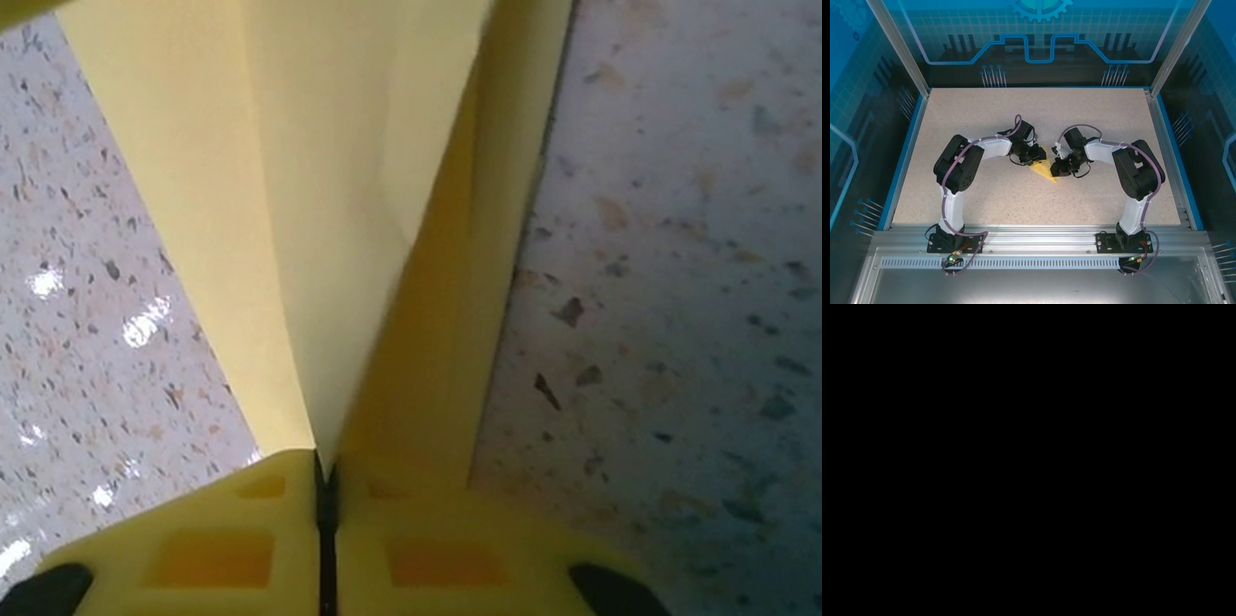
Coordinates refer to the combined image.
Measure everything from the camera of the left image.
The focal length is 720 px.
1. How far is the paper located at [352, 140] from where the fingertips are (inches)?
1.8 inches.
